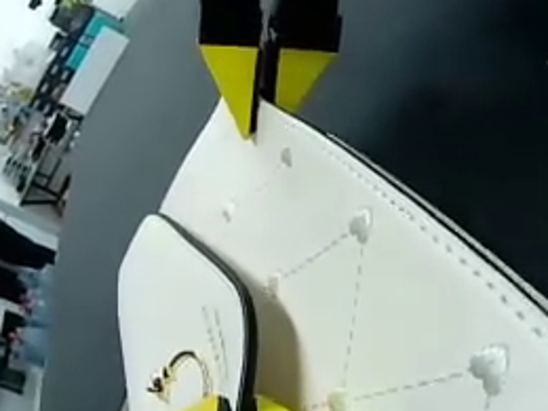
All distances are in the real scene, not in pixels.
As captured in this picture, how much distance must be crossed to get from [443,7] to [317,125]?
0.093 m

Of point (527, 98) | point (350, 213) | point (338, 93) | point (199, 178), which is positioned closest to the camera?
point (350, 213)

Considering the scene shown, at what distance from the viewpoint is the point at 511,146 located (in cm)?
13.7

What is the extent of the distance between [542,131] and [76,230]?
677mm

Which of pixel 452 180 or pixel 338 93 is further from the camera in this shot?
pixel 338 93

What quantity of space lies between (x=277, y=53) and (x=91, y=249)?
448mm

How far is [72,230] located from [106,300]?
1.139ft

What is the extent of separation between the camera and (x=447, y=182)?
154 millimetres

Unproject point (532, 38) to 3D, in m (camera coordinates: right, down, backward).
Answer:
(0.101, -0.066, -0.144)

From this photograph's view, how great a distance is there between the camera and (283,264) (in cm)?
13.3

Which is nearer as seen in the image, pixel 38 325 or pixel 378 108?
pixel 378 108

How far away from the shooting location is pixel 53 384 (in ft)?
1.428

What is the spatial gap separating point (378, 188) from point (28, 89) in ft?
18.751

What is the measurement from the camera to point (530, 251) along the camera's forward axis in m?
0.117

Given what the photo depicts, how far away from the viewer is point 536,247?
4.55 inches

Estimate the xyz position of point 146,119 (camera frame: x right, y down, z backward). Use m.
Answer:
(-0.171, -0.120, -0.582)

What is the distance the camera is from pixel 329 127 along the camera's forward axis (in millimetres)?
228

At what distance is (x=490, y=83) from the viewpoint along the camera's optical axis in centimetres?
15.5

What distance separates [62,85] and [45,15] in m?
0.948

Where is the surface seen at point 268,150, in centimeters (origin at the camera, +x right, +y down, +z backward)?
(-0.2, -1.9, -15.5)

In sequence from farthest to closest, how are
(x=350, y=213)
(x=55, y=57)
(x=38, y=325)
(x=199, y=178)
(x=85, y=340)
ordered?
(x=55, y=57)
(x=38, y=325)
(x=85, y=340)
(x=199, y=178)
(x=350, y=213)

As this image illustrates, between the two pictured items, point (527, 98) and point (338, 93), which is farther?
point (338, 93)

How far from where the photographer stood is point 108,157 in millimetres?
695
